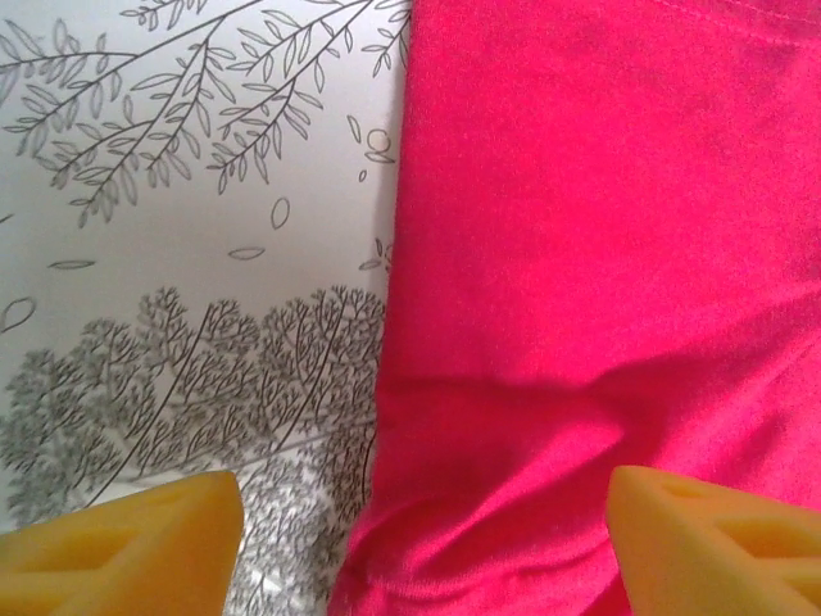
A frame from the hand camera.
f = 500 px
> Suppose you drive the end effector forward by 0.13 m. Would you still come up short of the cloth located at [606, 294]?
no
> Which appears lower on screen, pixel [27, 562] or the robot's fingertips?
pixel [27, 562]
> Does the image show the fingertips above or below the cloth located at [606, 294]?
below
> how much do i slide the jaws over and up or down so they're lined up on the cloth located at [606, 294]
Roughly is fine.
0.05 m right, 0.02 m up
